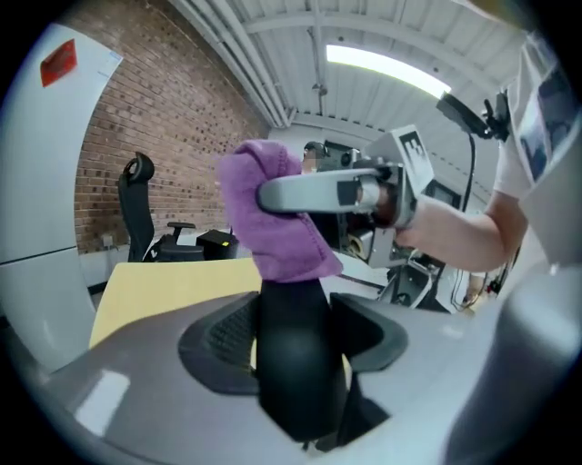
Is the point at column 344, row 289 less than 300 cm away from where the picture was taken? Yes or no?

yes

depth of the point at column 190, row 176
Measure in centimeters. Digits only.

126.0

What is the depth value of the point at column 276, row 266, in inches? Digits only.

4.6

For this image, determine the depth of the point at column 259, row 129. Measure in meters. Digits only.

2.126

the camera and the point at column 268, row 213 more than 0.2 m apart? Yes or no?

no

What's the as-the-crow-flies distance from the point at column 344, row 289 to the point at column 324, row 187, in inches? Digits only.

96.2

